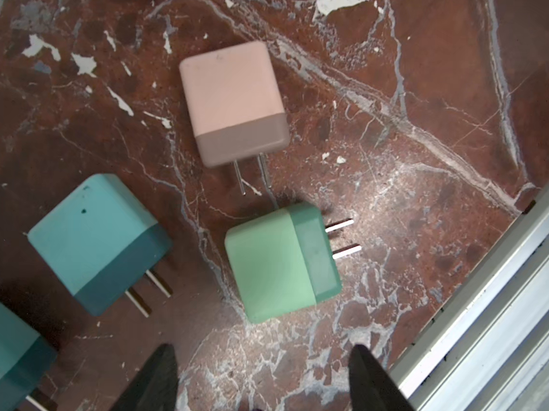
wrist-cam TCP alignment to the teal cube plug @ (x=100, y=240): left: 6.8 centimetres and up: 0.4 centimetres
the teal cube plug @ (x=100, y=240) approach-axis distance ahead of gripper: 5.2 centimetres
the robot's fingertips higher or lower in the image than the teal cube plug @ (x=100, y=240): lower
